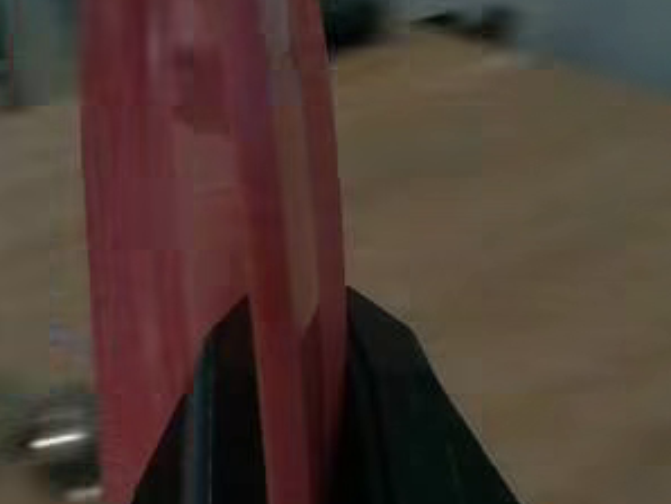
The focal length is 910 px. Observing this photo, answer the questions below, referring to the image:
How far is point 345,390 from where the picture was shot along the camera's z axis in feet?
0.271

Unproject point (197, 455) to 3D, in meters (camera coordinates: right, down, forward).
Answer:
(-0.011, 0.015, 0.070)

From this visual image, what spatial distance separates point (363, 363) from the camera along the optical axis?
84 millimetres

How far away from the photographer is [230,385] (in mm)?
76

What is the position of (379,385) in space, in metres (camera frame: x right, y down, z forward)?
(0.004, 0.011, 0.080)

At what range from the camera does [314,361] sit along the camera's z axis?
7.6 cm

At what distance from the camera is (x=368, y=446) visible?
0.076 m

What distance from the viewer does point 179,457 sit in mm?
72

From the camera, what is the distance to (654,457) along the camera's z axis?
0.325 metres

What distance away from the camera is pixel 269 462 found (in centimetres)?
7.2

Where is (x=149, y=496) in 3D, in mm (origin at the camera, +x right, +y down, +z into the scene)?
(-14, 19, 71)

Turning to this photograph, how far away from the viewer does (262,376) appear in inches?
2.82
